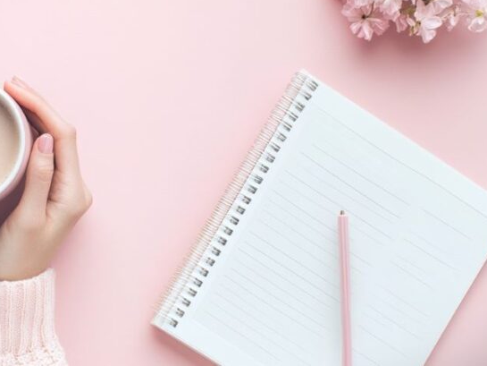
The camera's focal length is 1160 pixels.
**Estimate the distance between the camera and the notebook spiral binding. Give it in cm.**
73.6

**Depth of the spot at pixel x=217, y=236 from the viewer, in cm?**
73.5

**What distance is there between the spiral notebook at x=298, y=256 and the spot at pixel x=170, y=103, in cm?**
12.7

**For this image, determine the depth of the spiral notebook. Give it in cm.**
73.8

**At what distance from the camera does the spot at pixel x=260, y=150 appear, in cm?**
74.1

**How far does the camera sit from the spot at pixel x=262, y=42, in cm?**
75.5

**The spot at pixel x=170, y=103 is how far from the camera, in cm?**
74.9

